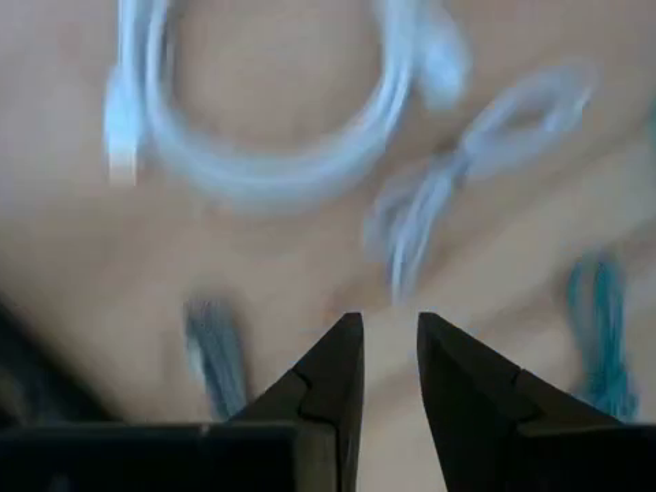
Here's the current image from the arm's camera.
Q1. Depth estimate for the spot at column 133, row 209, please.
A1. 23.2 cm

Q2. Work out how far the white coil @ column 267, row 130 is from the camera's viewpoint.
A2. 21.1 cm

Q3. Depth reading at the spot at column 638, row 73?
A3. 18.7 cm

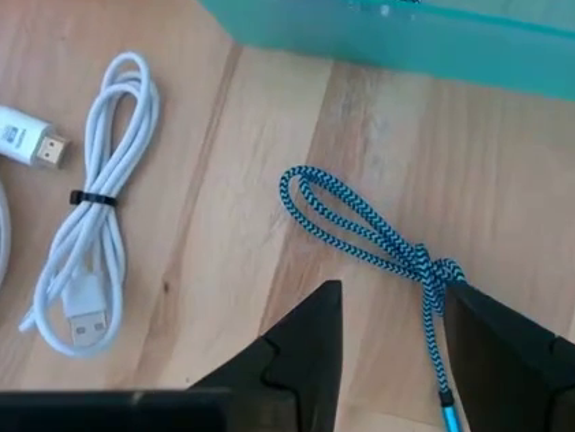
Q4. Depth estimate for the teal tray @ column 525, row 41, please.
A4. 14.1 cm

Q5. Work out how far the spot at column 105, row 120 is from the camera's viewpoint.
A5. 20.3 cm

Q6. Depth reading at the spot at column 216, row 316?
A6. 20.1 cm

